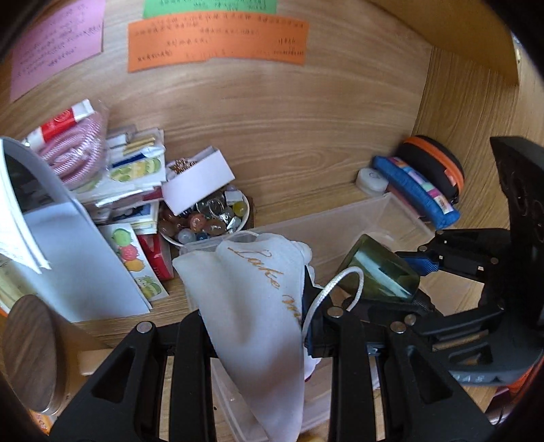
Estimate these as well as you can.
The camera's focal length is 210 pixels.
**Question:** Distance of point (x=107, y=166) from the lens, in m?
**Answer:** around 0.127 meters

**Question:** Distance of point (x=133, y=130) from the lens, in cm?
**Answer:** around 16.6 centimeters

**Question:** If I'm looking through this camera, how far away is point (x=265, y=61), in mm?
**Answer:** around 192 millimeters

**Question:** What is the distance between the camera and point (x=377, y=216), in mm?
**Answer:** around 262 millimeters

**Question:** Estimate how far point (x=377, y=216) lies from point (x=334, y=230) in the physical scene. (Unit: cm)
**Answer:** around 8.2 centimeters

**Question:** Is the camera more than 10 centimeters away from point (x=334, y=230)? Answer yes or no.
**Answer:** yes

